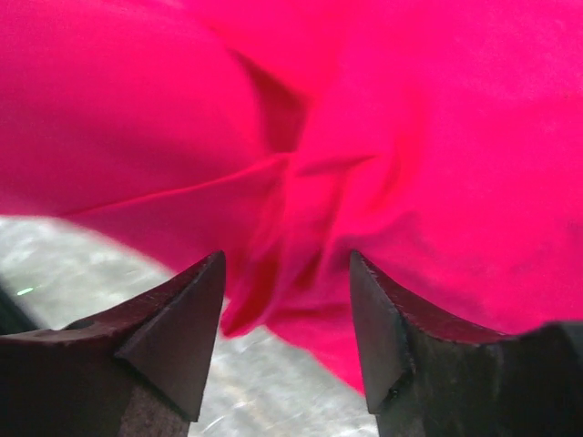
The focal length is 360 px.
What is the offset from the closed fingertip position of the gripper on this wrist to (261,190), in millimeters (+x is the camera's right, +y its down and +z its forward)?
(-10, -30, 3)

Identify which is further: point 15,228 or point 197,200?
point 15,228

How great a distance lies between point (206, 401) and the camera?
24.7cm

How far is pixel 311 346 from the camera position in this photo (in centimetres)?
17.9

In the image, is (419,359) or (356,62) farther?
(356,62)

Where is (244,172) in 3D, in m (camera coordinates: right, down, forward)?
(-0.022, -0.018, 0.149)

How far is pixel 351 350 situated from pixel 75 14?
190 mm

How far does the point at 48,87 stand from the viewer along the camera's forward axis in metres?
0.147

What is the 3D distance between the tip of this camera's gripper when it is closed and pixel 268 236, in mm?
14

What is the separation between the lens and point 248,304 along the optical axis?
168mm

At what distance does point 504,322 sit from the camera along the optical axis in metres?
0.144

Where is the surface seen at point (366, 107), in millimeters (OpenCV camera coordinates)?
(25, -41, 133)

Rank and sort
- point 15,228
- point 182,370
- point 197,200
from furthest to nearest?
point 15,228
point 197,200
point 182,370

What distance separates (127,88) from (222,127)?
0.140 ft

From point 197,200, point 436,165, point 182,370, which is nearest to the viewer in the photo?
point 182,370

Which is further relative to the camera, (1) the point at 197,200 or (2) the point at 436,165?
(1) the point at 197,200

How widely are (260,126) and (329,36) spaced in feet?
0.143

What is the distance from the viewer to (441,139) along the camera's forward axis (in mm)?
131

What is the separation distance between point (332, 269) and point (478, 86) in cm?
9.0

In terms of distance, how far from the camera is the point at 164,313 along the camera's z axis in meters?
0.085

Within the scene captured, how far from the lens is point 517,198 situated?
133 millimetres

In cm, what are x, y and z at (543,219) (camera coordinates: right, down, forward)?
(9.2, 0.1, 13.3)

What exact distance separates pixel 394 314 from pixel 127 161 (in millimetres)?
128

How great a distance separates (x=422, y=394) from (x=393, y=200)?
8.5 cm

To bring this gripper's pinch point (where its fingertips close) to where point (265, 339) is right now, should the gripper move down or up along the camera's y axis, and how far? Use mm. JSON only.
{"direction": "down", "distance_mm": 56}

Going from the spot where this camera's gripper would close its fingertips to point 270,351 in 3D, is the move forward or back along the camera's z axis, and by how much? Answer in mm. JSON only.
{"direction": "forward", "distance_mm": 69}

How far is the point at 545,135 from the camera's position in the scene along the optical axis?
0.128m
